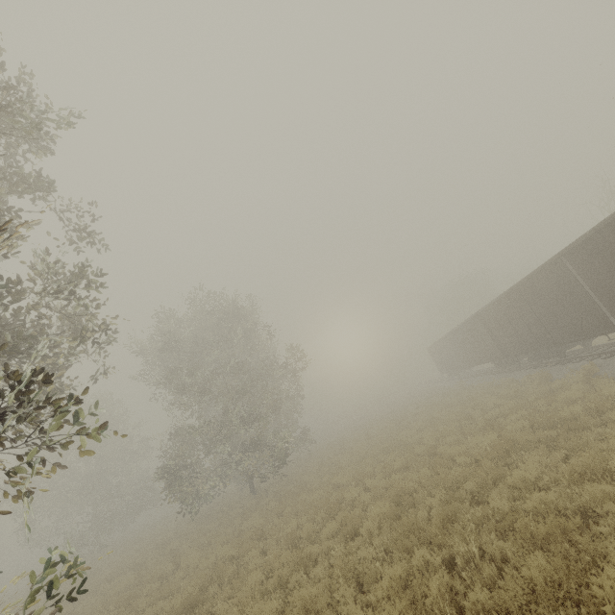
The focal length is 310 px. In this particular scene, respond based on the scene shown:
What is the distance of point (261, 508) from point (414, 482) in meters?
9.41

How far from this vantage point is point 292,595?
648 cm

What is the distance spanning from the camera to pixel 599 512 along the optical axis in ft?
17.1

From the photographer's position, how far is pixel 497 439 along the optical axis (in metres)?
10.4

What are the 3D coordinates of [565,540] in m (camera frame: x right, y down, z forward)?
(4.07, 3.67, 4.85)

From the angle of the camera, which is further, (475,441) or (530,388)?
(530,388)

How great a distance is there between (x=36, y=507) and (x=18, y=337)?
3345 cm

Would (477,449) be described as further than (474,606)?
Yes

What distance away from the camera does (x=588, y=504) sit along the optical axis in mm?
5551

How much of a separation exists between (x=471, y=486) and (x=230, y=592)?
7221mm

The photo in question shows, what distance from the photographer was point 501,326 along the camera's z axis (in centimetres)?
1998

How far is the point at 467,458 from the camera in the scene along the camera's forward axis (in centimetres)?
969

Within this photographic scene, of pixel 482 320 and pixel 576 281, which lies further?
pixel 482 320

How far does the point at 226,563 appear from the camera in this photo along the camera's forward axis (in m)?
10.6

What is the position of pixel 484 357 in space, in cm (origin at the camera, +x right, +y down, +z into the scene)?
(1414, 402, 2453)

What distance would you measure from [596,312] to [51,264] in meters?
18.7

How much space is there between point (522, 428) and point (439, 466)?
10.3 feet

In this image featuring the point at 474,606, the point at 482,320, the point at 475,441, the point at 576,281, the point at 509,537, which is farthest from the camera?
the point at 482,320

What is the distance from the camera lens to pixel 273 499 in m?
17.8

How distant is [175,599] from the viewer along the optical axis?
9.18m

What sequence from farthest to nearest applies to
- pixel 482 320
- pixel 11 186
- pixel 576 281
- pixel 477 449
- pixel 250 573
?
pixel 482 320 > pixel 576 281 > pixel 477 449 > pixel 250 573 > pixel 11 186

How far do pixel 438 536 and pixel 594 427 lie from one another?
601 centimetres

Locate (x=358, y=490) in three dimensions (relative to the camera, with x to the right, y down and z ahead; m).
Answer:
(1.99, 7.07, 11.88)
